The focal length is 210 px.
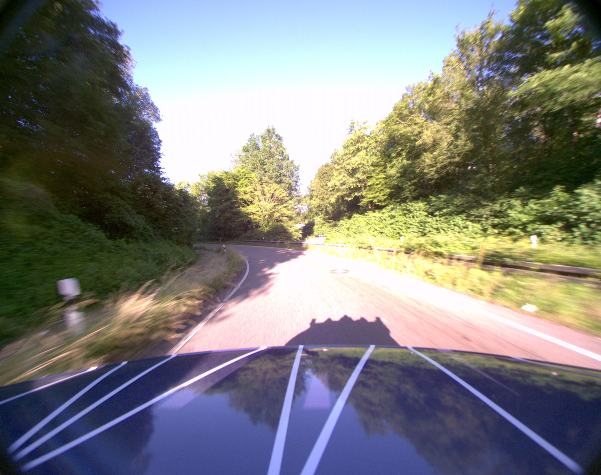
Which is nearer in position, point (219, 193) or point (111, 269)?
point (111, 269)

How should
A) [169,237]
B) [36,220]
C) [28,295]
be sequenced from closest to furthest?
[28,295]
[36,220]
[169,237]

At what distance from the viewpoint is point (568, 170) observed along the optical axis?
15.1m

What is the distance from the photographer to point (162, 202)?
17.6 m

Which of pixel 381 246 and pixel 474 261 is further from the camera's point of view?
pixel 381 246

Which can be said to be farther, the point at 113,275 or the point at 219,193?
the point at 219,193

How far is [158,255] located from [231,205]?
3165 cm

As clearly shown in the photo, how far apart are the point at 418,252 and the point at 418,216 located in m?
19.0

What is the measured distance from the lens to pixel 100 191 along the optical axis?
1373 centimetres

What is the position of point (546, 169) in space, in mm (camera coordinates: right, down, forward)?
(22286, -6355, 19228)

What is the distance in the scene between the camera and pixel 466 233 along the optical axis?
58.9 feet

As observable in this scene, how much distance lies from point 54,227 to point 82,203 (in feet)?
22.7

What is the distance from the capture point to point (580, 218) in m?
11.7

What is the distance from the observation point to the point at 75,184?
11.8 metres

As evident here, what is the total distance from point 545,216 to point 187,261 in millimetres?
23046

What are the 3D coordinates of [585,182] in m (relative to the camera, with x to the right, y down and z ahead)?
(19.95, -4.00, 14.86)

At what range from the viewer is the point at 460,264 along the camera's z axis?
6190mm

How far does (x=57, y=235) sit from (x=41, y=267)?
234cm

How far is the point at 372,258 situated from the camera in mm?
10047

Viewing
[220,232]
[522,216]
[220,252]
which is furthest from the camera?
[220,232]

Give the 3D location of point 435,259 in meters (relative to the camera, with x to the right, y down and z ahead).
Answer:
(4.46, 0.66, 7.04)

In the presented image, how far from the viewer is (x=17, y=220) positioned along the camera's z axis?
6.50 meters

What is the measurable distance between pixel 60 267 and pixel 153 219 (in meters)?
12.8
